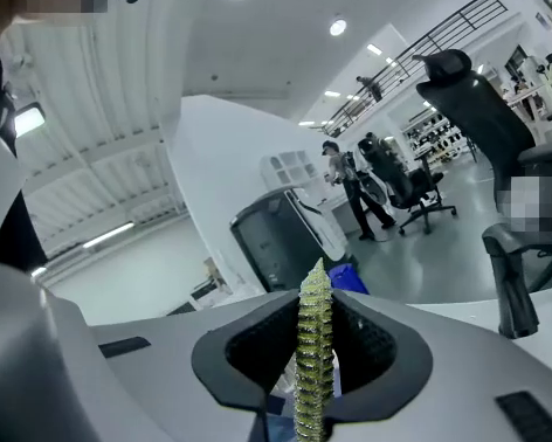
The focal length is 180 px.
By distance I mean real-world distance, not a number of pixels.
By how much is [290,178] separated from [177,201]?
2.601m

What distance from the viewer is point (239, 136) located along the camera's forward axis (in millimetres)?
2908

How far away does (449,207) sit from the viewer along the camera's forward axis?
1.236m

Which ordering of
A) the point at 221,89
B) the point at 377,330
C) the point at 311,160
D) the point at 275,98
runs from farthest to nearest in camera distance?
the point at 275,98 → the point at 221,89 → the point at 311,160 → the point at 377,330

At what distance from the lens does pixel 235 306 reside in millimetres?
87

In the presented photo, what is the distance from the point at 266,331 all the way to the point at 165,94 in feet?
6.658

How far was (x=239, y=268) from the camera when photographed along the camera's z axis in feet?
5.187

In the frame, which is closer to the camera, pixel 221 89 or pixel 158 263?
pixel 158 263

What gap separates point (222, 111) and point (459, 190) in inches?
157.60

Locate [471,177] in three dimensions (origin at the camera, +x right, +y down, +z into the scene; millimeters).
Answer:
(2780, -593, 1531)

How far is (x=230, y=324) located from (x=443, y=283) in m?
1.281

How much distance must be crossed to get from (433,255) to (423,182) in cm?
74.3

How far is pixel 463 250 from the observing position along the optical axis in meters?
0.806

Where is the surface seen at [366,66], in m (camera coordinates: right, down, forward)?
(2.562, -4.806, 3.780)

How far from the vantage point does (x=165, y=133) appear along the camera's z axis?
5.214ft

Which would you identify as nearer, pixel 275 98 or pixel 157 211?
pixel 157 211

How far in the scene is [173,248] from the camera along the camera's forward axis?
3.772 metres

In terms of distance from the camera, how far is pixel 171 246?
3.773 m

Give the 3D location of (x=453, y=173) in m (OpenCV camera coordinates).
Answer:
(3.169, -0.825, 2.134)

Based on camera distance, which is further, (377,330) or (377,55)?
(377,55)

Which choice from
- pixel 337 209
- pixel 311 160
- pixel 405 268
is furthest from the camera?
pixel 311 160

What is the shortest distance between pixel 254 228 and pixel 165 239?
3305mm

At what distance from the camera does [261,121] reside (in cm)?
328.0
